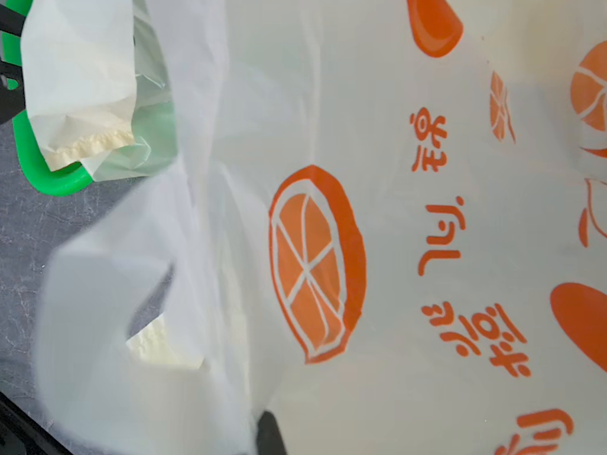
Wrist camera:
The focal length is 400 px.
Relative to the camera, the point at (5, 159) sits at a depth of 19.3 in.
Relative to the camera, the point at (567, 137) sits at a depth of 9.6 in.
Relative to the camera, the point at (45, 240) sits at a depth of 17.4 in.
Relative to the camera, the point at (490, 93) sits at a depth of 8.2 in.
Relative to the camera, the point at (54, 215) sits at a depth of 17.4 in.
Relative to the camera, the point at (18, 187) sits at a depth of 18.6 in.
